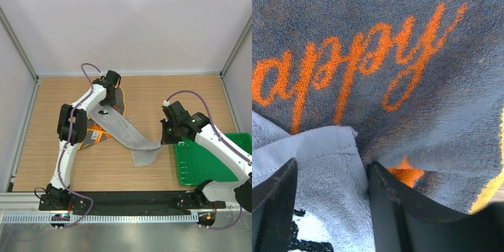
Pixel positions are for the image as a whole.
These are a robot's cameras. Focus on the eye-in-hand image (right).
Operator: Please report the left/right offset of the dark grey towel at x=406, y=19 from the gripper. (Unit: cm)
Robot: right: 3.7 cm
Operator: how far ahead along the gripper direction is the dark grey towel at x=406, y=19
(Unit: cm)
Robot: 4.6 cm
